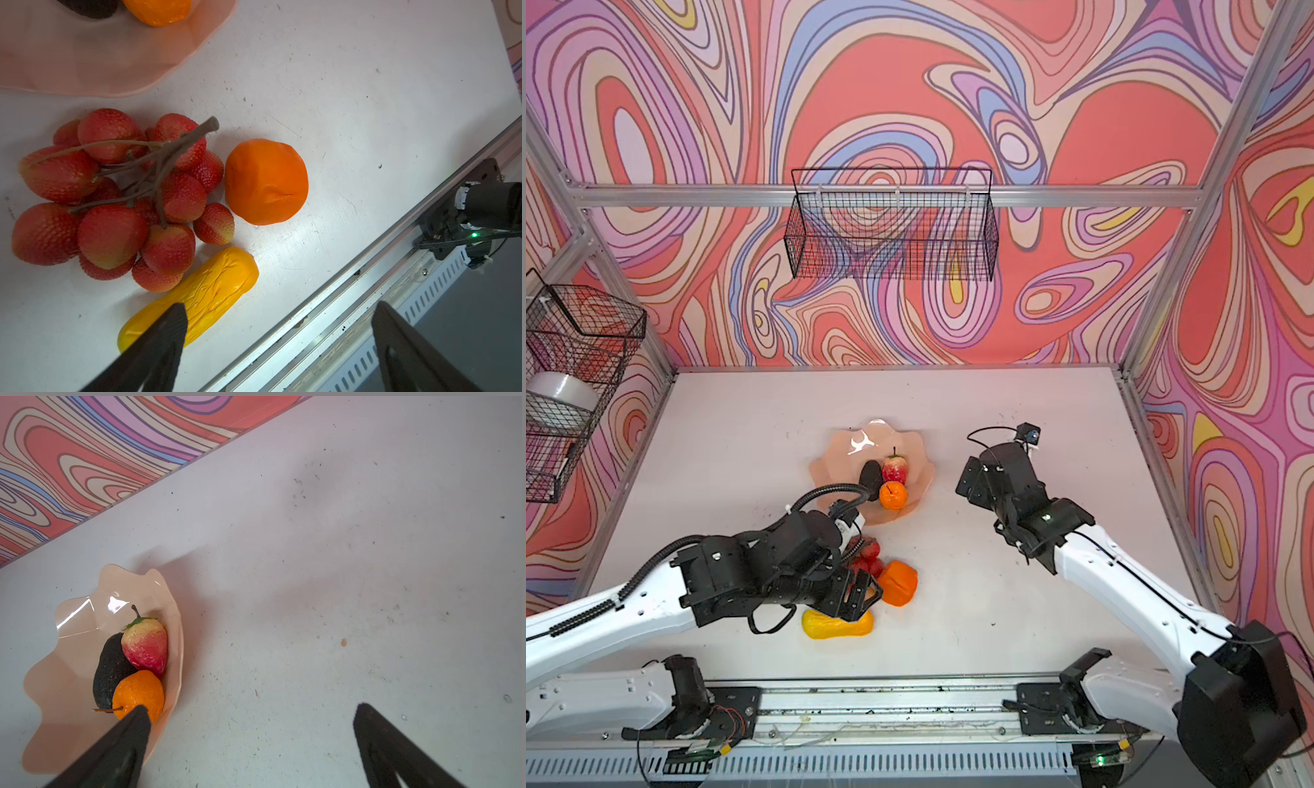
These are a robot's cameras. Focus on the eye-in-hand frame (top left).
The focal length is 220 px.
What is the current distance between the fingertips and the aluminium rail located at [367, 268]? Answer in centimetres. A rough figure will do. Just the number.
24
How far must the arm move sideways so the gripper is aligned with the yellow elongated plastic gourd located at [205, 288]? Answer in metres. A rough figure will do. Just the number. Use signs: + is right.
-0.06
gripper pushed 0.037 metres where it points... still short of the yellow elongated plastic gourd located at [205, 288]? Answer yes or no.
yes
